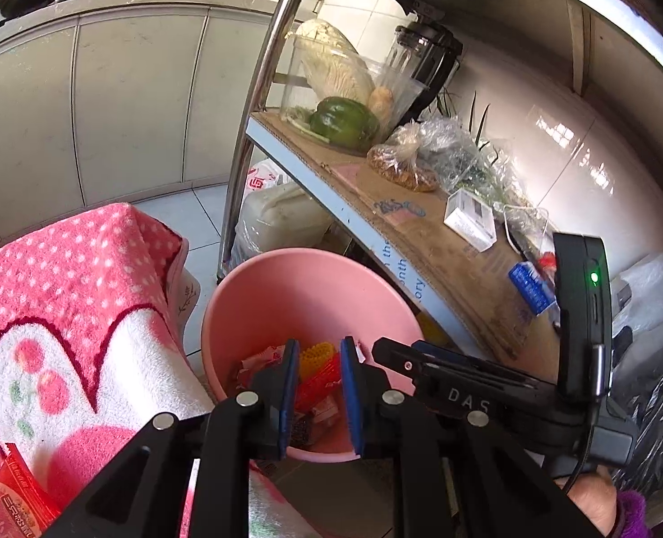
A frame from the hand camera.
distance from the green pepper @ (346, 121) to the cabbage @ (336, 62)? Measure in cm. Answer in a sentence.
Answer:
The distance from the green pepper @ (346, 121) to the cabbage @ (336, 62) is 10.5 centimetres.
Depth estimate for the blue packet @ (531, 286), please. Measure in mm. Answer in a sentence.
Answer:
The camera sees the blue packet @ (531, 286) at a depth of 294 millimetres.
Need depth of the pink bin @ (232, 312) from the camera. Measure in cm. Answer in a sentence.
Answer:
The distance from the camera to the pink bin @ (232, 312) is 27.2 centimetres.
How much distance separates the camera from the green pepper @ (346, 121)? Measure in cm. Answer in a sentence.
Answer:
The estimated depth of the green pepper @ (346, 121) from the camera is 37.1 centimetres.
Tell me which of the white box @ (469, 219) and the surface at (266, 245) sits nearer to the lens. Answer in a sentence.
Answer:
The nearer to the camera, of the white box @ (469, 219) and the surface at (266, 245), is the white box @ (469, 219).
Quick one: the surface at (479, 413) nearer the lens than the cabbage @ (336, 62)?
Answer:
Yes
